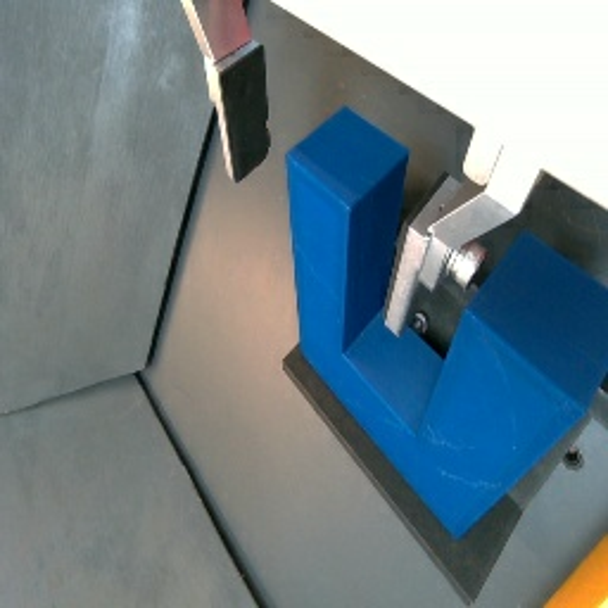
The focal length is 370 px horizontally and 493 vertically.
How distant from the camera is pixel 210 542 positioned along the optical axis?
292 mm

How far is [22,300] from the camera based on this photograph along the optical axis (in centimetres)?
32.5

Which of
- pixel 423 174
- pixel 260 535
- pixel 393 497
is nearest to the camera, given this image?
pixel 393 497

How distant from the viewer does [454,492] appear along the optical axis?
141 millimetres

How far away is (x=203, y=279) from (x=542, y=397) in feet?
0.84

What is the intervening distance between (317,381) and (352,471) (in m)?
0.06

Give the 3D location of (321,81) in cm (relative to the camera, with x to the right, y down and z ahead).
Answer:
(1.5, -10.2, 22.7)

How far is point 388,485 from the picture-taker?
0.17 metres

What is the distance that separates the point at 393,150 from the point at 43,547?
358 mm

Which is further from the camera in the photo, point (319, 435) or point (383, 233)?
point (319, 435)

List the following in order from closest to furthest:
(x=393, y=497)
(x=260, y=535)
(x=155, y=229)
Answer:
(x=393, y=497)
(x=260, y=535)
(x=155, y=229)

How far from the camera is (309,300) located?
0.540 feet

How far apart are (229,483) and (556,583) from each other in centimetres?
21.5

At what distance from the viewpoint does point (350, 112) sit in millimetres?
135

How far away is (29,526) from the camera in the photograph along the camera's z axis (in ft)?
1.03

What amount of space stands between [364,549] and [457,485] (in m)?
0.11

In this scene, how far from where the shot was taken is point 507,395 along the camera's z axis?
0.315 ft

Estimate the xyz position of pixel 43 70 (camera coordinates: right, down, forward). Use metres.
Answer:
(-0.183, -0.127, 0.266)

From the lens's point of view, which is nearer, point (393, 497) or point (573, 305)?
point (573, 305)

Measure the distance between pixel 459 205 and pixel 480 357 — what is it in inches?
1.22

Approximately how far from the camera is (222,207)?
0.29 m

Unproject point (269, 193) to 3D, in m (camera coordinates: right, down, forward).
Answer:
(-0.019, -0.057, 0.256)

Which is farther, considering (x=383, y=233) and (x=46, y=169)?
(x=46, y=169)
